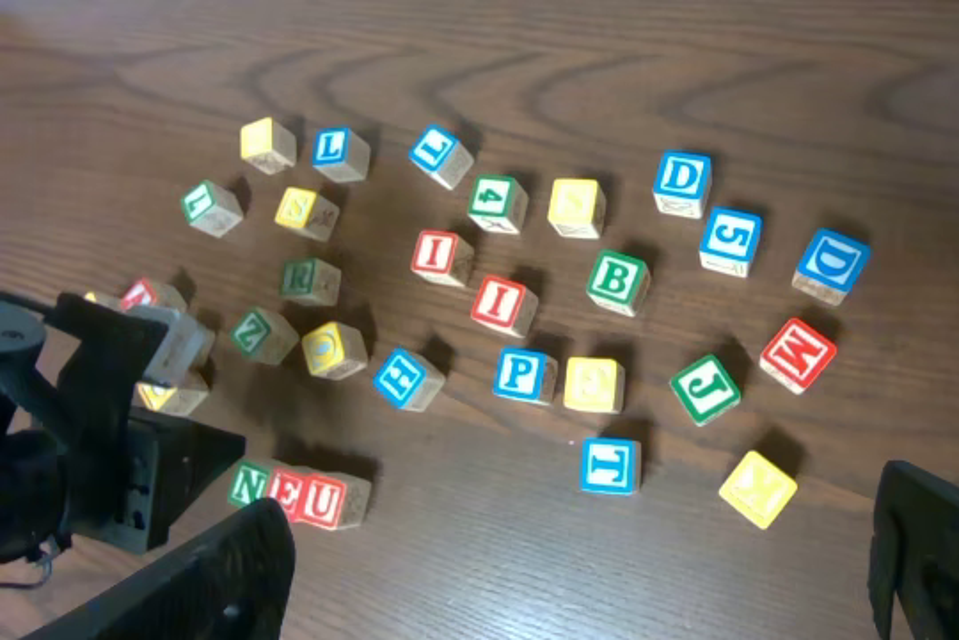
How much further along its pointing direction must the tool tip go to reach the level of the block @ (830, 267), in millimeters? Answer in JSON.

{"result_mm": 233}

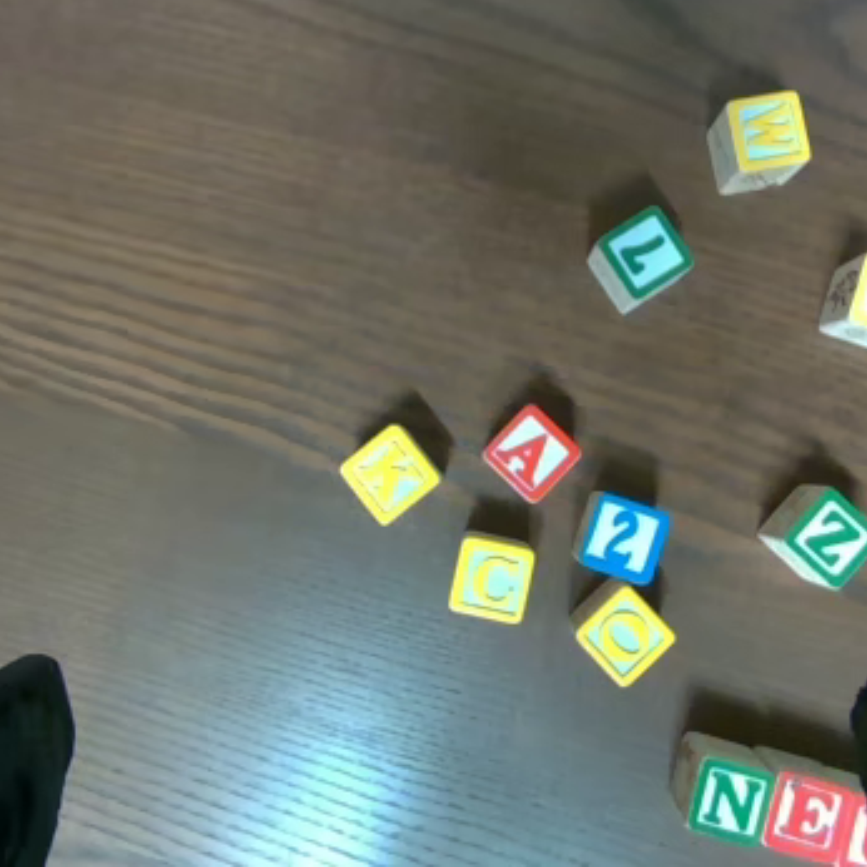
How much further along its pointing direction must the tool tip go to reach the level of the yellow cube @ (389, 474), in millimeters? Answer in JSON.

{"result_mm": 212}

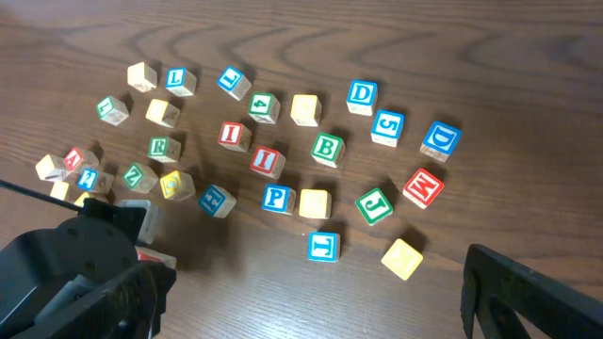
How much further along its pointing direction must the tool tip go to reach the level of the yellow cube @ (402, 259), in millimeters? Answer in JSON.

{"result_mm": 169}

